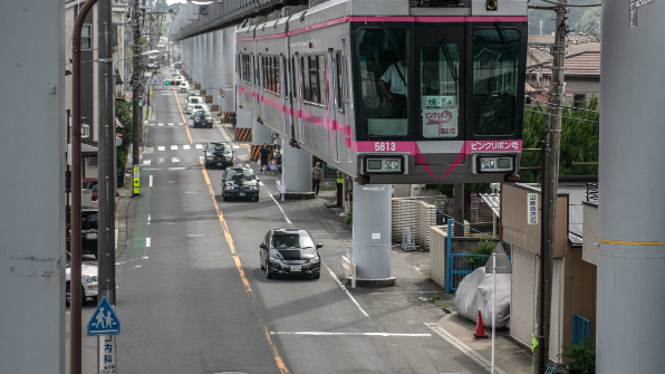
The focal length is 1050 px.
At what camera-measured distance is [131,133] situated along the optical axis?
70459 millimetres

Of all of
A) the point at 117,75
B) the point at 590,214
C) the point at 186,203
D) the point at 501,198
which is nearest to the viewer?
the point at 590,214

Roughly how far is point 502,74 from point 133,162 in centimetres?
5119

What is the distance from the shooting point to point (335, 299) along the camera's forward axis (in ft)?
109

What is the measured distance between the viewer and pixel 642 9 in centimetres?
1399

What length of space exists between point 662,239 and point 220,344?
1524 cm

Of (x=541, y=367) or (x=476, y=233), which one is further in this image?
(x=476, y=233)

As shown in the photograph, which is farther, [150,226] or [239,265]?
[150,226]

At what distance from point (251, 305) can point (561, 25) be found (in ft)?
46.6

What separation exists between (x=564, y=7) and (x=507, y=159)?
7.50m

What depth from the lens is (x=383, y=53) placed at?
570 inches

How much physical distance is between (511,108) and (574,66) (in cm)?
4810

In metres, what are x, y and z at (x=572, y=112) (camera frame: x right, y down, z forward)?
(10.97, -3.41, 47.56)

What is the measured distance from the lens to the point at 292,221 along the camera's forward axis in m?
49.8

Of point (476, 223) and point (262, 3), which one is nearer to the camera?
point (262, 3)

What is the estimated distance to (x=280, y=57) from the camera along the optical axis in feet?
76.3

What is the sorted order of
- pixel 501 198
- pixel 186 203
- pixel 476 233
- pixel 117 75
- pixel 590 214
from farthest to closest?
pixel 117 75 > pixel 186 203 > pixel 476 233 > pixel 501 198 > pixel 590 214

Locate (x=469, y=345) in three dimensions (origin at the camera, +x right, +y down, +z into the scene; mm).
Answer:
(3638, 4216, 27754)

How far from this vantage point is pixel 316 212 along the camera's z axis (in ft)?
173

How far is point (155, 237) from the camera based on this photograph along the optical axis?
45.3 m

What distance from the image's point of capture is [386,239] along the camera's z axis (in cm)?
3560

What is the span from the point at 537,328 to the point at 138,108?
58.6m

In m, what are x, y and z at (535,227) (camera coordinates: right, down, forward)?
(4.91, 0.97, 25.27)
